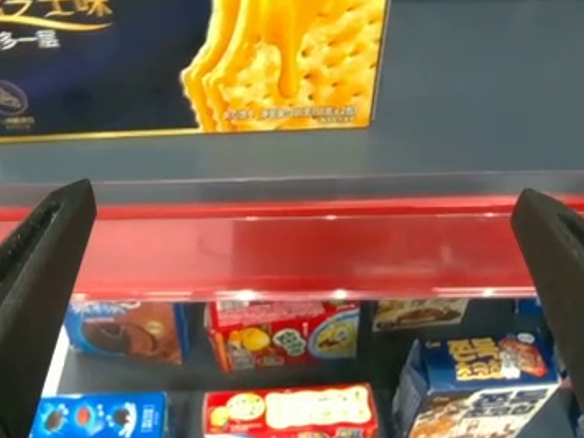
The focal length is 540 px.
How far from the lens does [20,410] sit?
8.6 centimetres

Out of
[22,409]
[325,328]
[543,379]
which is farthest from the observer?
[325,328]

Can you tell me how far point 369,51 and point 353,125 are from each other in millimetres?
34

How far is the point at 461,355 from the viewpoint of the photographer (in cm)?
42.1

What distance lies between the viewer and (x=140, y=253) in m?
0.21

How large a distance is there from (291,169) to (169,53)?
61mm

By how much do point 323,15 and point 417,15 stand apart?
0.364ft

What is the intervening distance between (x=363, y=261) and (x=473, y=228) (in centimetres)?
4.3

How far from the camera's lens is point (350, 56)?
0.20m

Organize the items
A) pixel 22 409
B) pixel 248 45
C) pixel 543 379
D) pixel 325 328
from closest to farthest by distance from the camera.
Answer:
pixel 22 409
pixel 248 45
pixel 543 379
pixel 325 328

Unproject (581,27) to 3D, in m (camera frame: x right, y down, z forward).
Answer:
(0.142, -0.094, 0.273)

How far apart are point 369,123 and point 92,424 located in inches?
14.34

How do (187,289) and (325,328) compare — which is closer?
(187,289)

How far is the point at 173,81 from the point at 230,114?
26mm

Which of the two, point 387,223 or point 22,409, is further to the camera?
point 387,223

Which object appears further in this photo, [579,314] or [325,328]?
[325,328]

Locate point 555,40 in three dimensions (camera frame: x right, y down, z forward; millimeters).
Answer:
(125, -85, 266)

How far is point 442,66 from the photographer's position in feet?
0.82

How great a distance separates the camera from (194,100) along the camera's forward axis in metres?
0.21

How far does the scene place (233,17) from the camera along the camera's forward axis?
0.18 metres

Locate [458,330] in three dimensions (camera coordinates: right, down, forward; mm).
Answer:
(169, 114, 555)

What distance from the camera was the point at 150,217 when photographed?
0.658 feet

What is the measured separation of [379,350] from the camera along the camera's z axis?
56.7 centimetres
